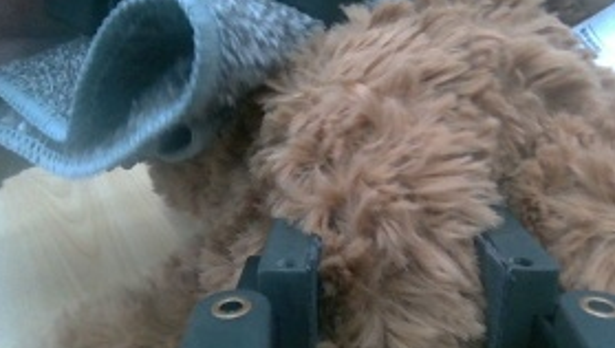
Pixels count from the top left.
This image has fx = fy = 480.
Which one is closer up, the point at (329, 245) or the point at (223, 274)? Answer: the point at (329, 245)
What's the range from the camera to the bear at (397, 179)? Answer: about 8.7 centimetres
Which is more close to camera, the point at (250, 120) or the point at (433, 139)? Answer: the point at (433, 139)
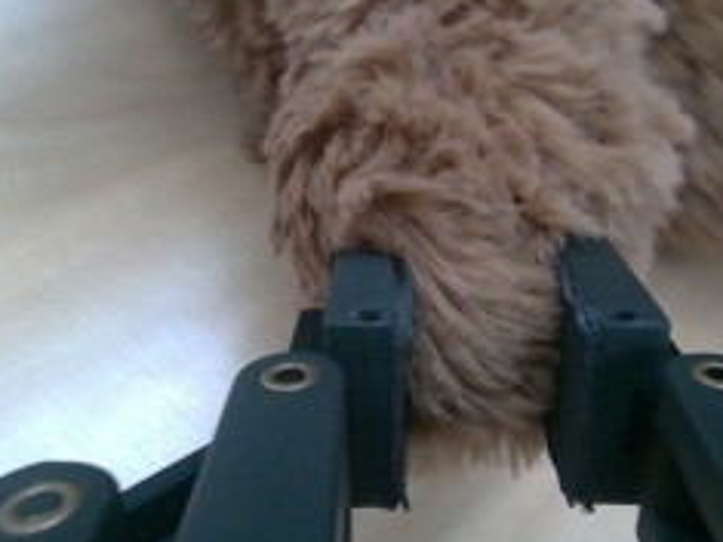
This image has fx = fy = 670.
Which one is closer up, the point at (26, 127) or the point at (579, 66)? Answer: the point at (579, 66)
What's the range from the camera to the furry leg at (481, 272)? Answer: about 9.3 centimetres
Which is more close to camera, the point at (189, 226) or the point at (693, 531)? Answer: the point at (693, 531)
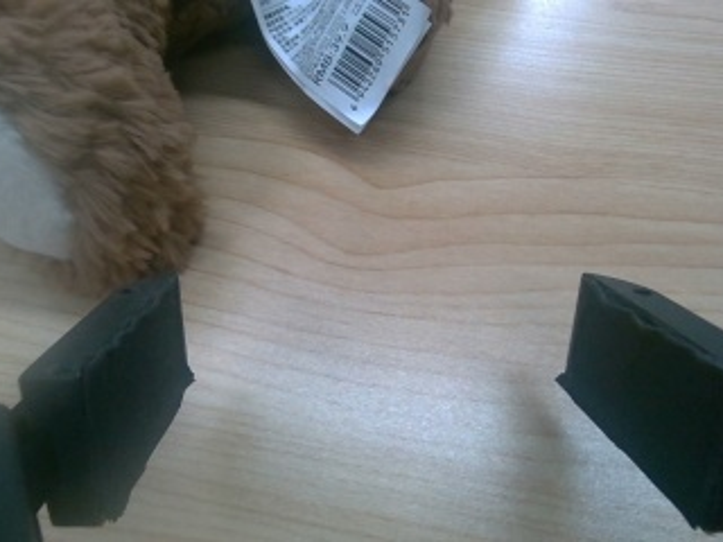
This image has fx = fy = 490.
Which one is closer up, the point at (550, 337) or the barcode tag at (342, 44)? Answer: the point at (550, 337)
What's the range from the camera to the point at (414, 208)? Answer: about 14.4 centimetres
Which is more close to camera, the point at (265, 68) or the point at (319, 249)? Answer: the point at (319, 249)
